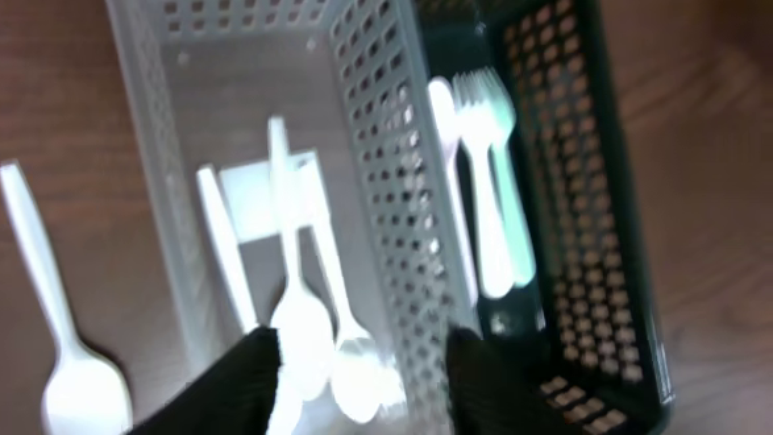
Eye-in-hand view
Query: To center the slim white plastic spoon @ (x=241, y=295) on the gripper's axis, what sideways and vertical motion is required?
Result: Left 2.7 inches, then down 3.6 inches.
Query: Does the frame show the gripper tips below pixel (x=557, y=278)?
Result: Yes.
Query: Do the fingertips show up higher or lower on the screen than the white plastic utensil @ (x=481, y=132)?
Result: Lower.
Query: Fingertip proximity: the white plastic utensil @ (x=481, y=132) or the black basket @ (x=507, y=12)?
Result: The white plastic utensil.
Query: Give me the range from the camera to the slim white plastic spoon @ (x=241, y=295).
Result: Approx. 10.0 inches.
